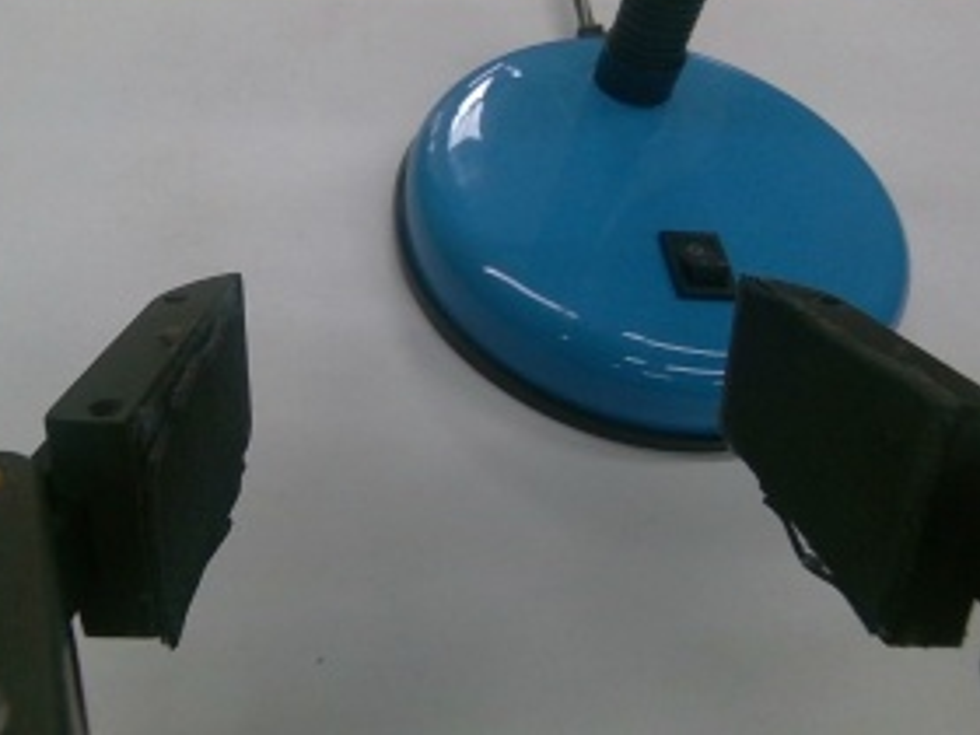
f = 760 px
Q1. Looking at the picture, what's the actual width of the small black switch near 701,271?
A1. 1.5 cm

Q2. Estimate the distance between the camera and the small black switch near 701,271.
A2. 18.2 cm

